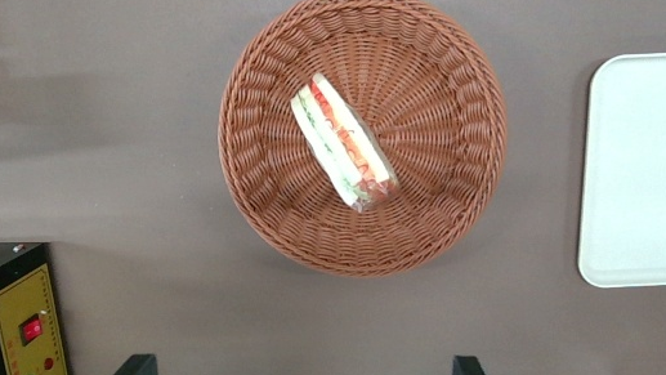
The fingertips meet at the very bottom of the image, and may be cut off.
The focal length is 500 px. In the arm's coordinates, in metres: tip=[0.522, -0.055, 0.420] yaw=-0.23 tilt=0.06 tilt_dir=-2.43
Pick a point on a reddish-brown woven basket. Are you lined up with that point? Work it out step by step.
Reddish-brown woven basket: at (403, 65)
Going straight down, the gripper lands at: (342, 190)
Gap right in the picture ≈ 0.063 m
Gap up in the picture ≈ 0.115 m
Picture right, in the arm's axes = (cos(yaw), sin(yaw)) = (cos(-0.23), sin(-0.23)) = (0.974, -0.228)
Picture up, in the arm's axes = (-sin(yaw), cos(yaw)) = (0.228, 0.974)
Move = gap right × picture right + gap up × picture up = 0.063 × (0.974, -0.228) + 0.115 × (0.228, 0.974) = (0.088, 0.098) m
Goal = tip + move = (0.522, -0.055) + (0.088, 0.098) = (0.610, 0.043) m
Distance to move = √(0.088² + 0.098²) = 0.132 m
Lined up (within 0.02 m)? 0.132 ≥ 0.02, so no
